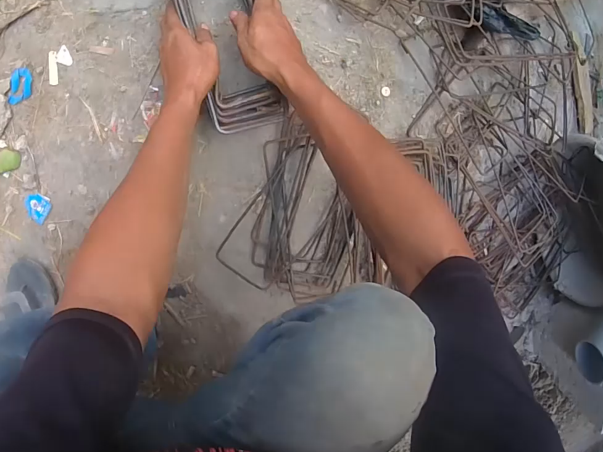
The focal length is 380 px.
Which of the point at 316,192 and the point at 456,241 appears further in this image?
the point at 316,192

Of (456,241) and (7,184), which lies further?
(7,184)

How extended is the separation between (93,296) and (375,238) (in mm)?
254

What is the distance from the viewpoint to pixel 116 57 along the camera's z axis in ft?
1.562

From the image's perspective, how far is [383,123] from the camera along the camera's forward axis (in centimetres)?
58.8

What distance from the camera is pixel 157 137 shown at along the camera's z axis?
1.167 ft

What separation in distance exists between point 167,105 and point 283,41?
5.96 inches

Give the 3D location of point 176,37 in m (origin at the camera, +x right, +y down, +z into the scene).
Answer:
(-0.137, -0.226, 0.393)

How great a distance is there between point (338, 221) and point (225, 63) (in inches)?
11.69

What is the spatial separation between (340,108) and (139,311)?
268 millimetres

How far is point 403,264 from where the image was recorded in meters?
0.336

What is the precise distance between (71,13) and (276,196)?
17.06 inches

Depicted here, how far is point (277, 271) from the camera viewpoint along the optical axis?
1.919 ft

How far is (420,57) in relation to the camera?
0.566m

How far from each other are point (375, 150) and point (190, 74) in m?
0.217

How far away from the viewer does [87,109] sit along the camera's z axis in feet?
1.603

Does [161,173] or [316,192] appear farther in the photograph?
[316,192]

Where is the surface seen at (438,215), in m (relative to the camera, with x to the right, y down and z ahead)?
(0.122, -0.009, 0.320)

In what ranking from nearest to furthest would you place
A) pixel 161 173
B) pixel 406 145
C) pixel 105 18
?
pixel 161 173, pixel 105 18, pixel 406 145

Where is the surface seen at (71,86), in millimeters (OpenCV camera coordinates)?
(-339, -219, 473)

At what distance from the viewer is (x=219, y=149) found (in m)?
0.545

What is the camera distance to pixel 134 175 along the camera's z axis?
333mm

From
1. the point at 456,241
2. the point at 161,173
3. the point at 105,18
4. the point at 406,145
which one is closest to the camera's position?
the point at 456,241
